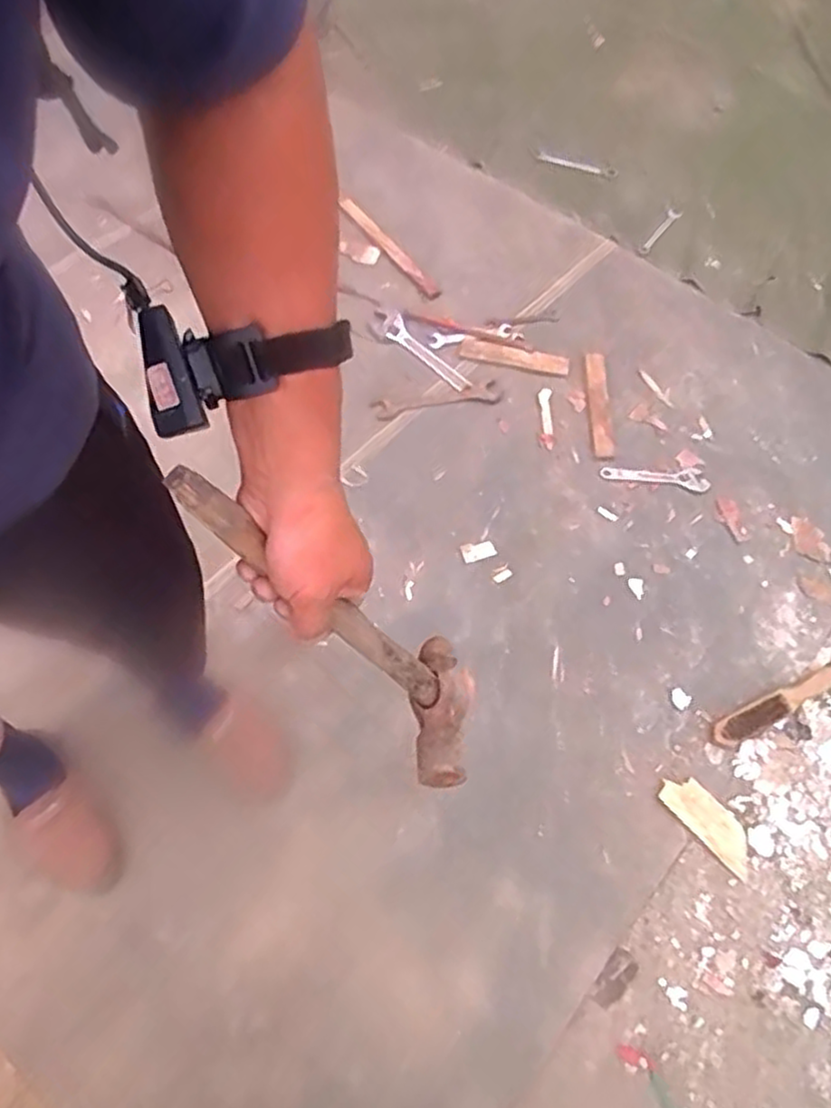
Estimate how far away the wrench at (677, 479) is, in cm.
132.5
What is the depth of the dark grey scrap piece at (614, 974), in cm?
94.9
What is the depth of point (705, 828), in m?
1.027
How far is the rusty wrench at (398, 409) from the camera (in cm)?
142.6
